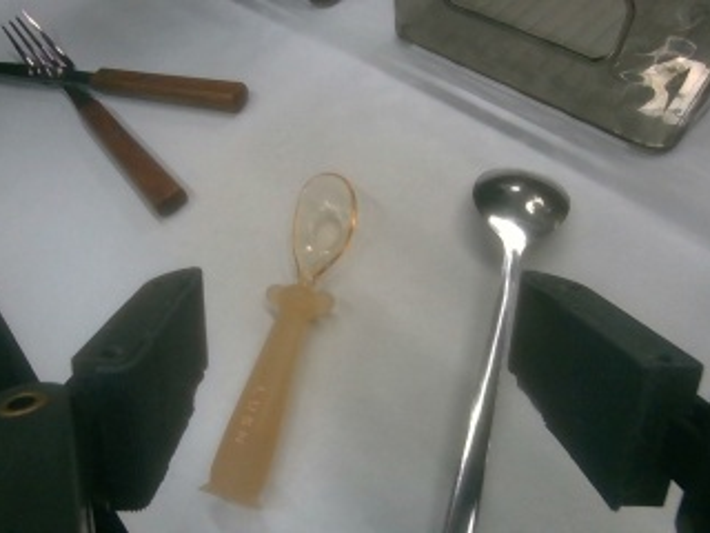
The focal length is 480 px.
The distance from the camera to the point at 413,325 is 0.18 m.
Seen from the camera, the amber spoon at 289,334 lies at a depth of 0.17 m.
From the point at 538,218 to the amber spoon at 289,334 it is 0.11 m.
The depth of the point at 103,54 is 0.29 m.
